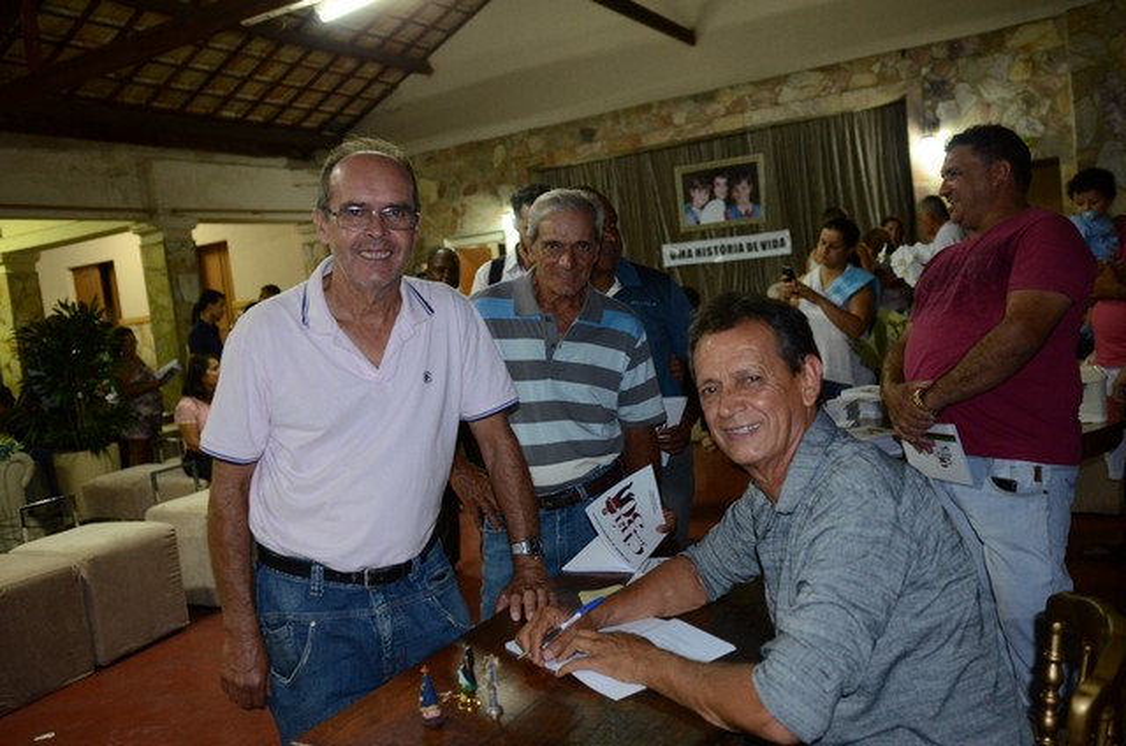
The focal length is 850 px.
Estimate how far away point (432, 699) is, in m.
1.424
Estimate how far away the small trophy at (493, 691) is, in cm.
146.1
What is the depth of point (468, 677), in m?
1.505
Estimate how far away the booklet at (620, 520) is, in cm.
208.4
